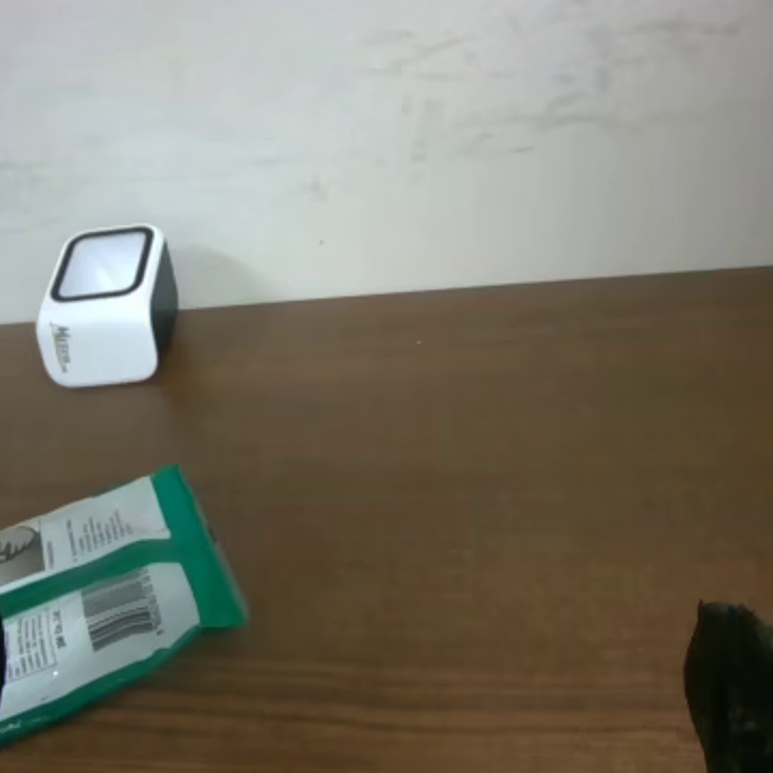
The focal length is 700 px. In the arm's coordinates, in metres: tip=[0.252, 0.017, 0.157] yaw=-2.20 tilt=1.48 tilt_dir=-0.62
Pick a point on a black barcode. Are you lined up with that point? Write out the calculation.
Black barcode: at (121, 600)
Where the gripper would land if lowered vertically: below the image
Gap right in the image ≈ -0.116 m
Gap up in the image ≈ 0.161 m
Image right, in the arm's axes = (cos(yaw), sin(yaw)) = (cos(-2.20), sin(-2.20)) = (-0.589, -0.808)
Image up, in the arm's axes = (-sin(yaw), cos(yaw)) = (0.808, -0.589)
Move = gap right × image right + gap up × image up = -0.116 × (-0.589, -0.808) + 0.161 × (0.808, -0.589) = (0.198, -0.001) m
Target = tip + move = (0.252, 0.017) + (0.198, -0.001) = (0.450, 0.016) m
Length of the move = √(0.198² + (-0.001)²) = 0.198 m
Lined up (within 0.02 m)? 0.198 ≥ 0.02, so no
